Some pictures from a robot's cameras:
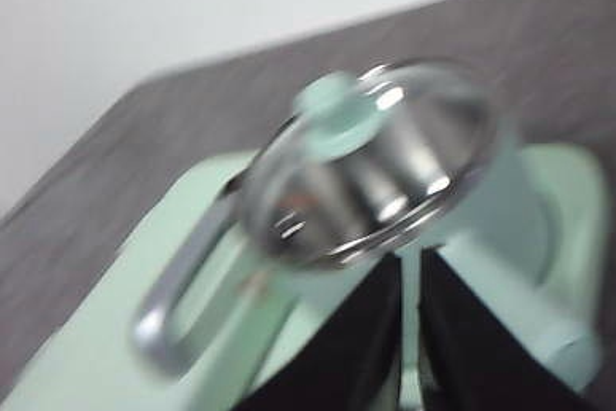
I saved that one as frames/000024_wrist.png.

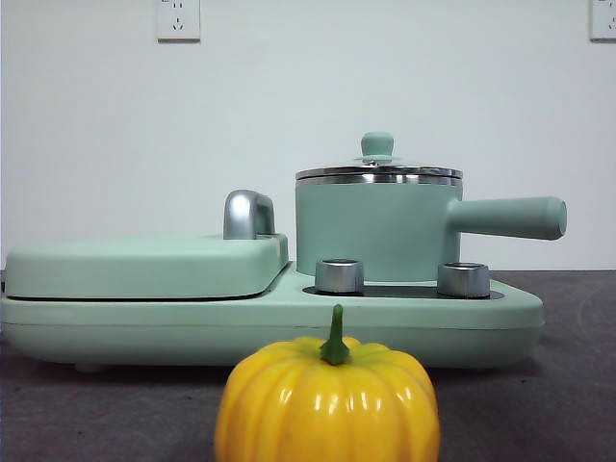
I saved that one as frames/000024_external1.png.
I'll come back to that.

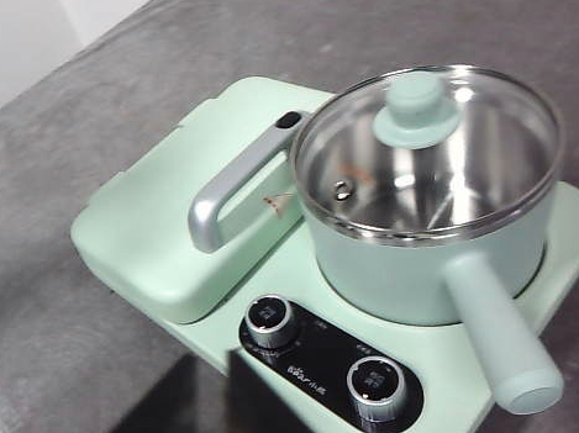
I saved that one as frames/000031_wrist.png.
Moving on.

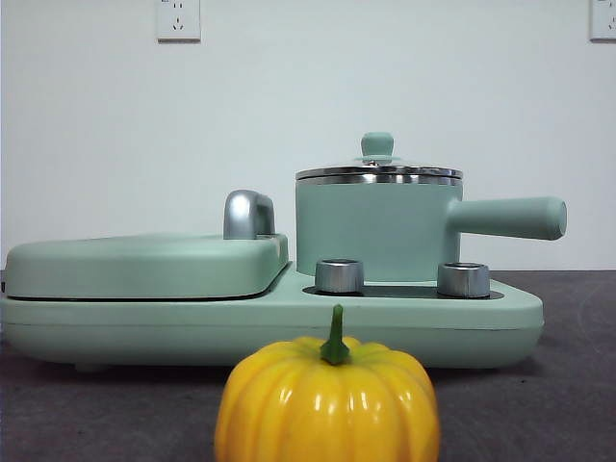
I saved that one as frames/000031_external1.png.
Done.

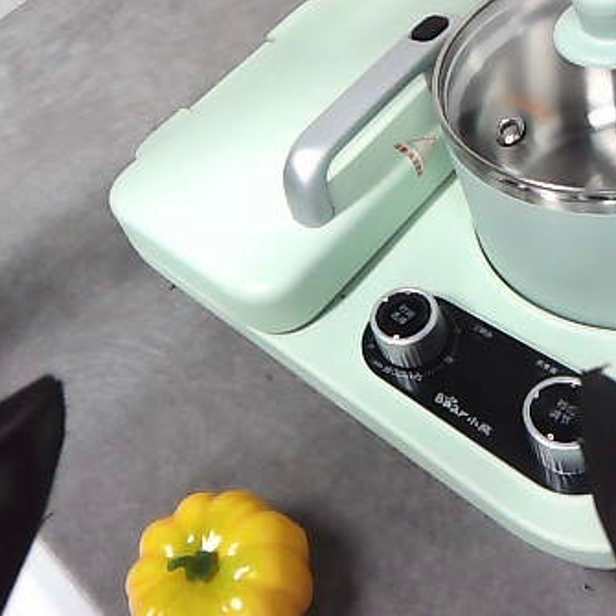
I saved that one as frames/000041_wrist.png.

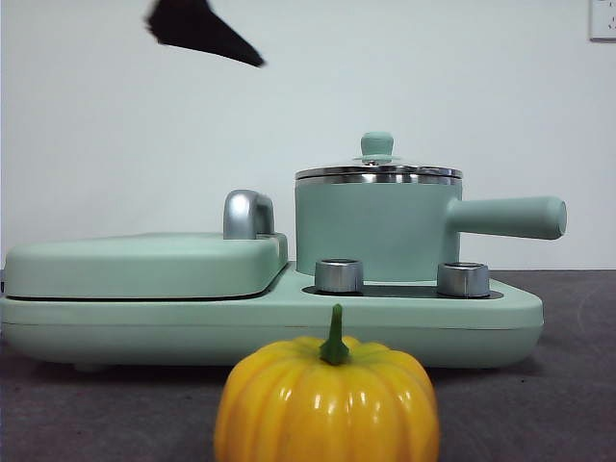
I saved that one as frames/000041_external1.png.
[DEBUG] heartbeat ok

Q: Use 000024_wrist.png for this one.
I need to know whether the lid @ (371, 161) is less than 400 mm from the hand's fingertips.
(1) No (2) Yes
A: 2
